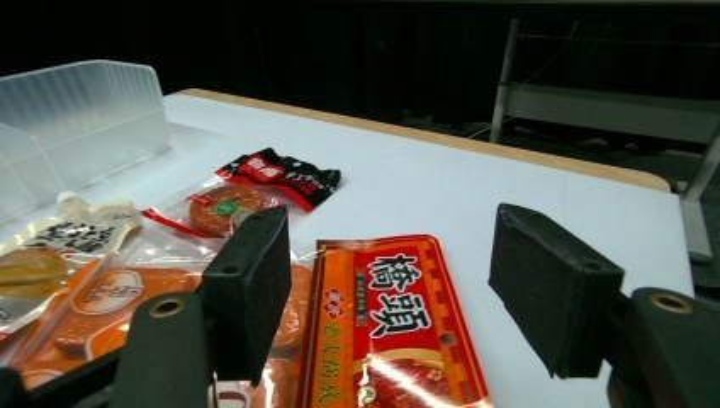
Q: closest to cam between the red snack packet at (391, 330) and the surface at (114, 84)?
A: the red snack packet at (391, 330)
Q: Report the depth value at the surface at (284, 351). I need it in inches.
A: 7.4in
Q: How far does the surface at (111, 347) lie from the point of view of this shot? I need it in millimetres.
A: 187mm
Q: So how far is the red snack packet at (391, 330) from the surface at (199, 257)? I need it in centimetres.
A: 15.9cm
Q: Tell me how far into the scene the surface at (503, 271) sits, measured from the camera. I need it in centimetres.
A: 9.2cm
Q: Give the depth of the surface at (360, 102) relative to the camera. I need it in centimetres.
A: 173.3cm
